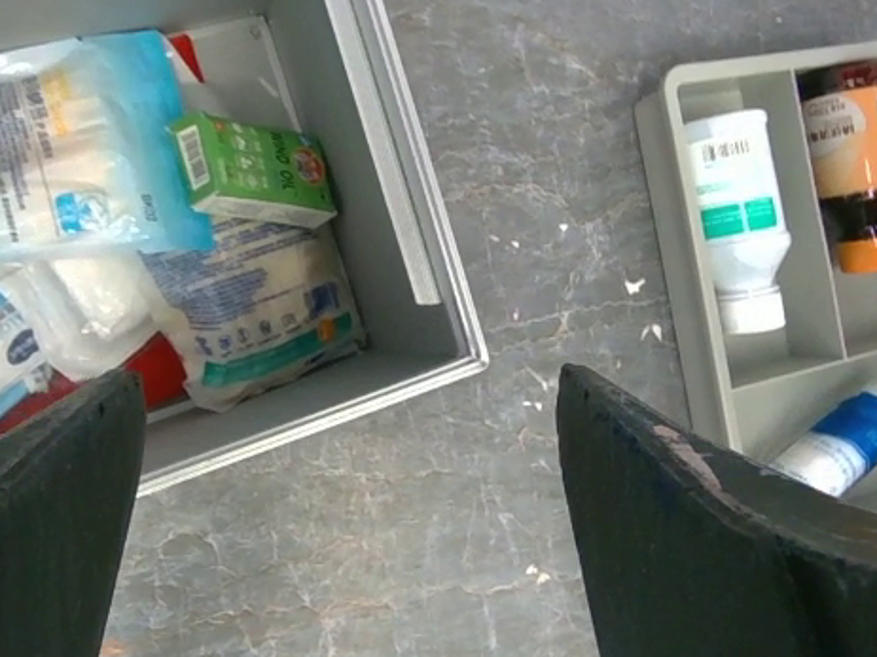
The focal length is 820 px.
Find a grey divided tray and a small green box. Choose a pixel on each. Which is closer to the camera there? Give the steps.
Grey divided tray: at (872, 326), depth ≈ 43.1 cm
Small green box: at (252, 167), depth ≈ 29.6 cm
Compare the depths: 29.6 < 43.1
Answer: small green box
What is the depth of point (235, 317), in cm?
29.7
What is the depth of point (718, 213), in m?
0.364
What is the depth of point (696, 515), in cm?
8.6
